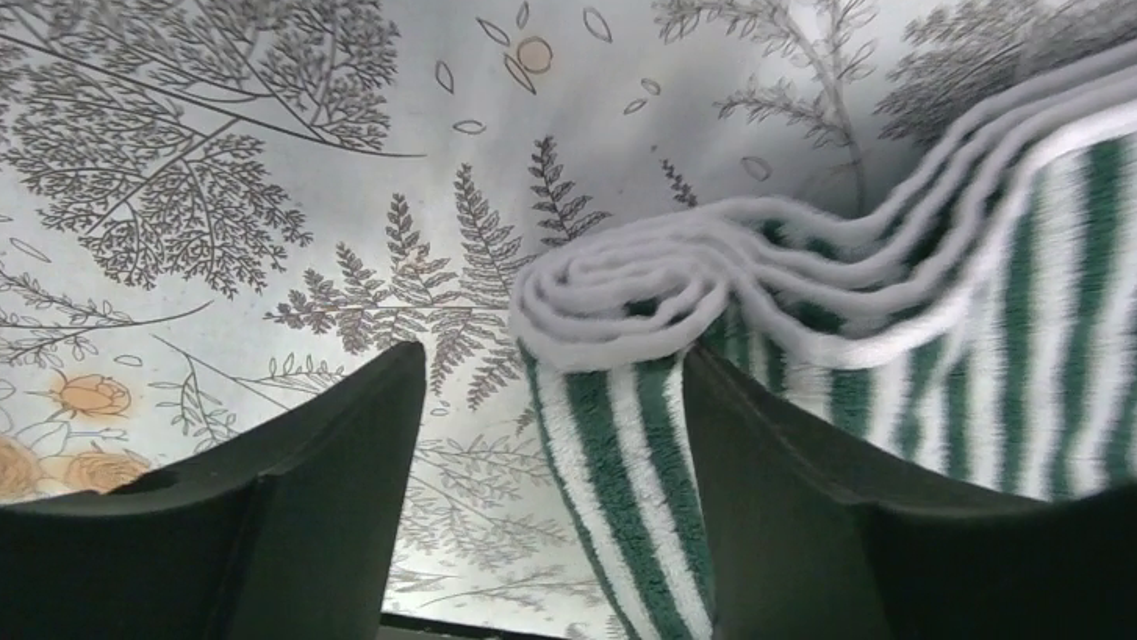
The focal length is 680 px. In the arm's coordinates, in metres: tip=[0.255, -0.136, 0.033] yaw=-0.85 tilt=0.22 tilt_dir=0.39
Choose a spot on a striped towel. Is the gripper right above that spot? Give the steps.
Striped towel: at (982, 323)
Spot straight below the gripper: (552, 359)
Error right in the picture: about 0.105 m
Error up in the picture: about -0.003 m
Picture right, in the arm's axes = (cos(yaw), sin(yaw)) = (cos(-0.85), sin(-0.85)) = (0.660, -0.751)
Picture up, in the arm's axes = (-sin(yaw), cos(yaw)) = (0.751, 0.660)
Move = error right * picture right + error up * picture up = 0.105 * (0.660, -0.751) + (-0.003) * (0.751, 0.660) = (0.067, -0.081) m
Target = tip + move = (0.255, -0.136) + (0.067, -0.081) = (0.322, -0.217) m
Distance to move = sqrt(0.067^2 + (-0.081)^2) = 0.105 m
Lined up (within 0.02 m)? 0.105 >= 0.02, so no
